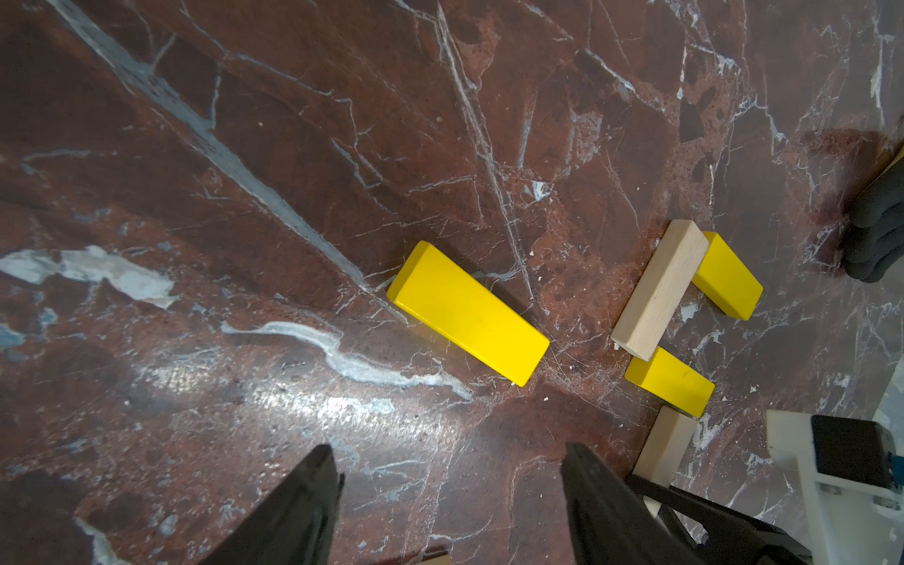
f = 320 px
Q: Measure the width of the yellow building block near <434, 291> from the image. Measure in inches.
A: That'd be about 1.1 inches.
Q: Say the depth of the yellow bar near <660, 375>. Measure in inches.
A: It's about 8.9 inches away.
